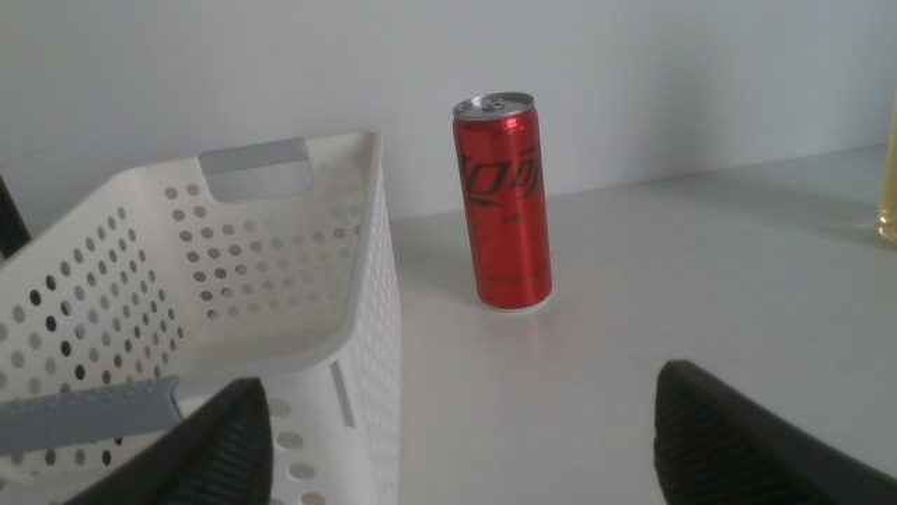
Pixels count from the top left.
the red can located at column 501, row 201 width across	5.3 centimetres.
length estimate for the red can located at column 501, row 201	15.0 centimetres.
